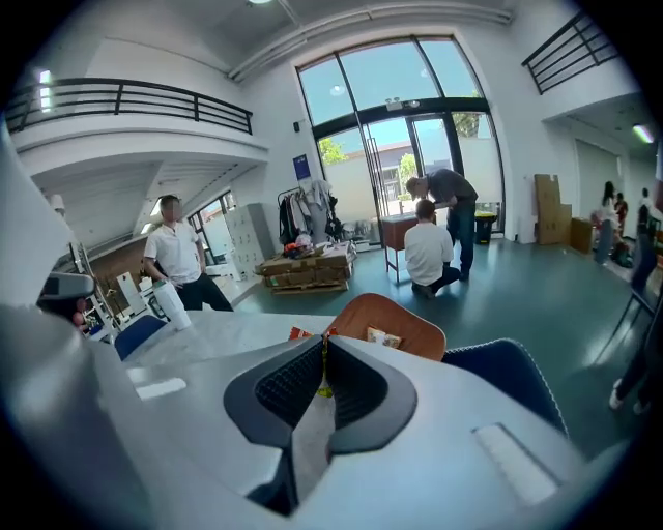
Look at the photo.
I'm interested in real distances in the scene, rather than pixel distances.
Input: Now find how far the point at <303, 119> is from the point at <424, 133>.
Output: Approximately 7.3 ft
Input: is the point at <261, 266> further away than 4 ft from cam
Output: Yep
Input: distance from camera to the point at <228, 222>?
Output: Approximately 10.7 ft
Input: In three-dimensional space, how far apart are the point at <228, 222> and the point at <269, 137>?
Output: Approximately 6.9 ft
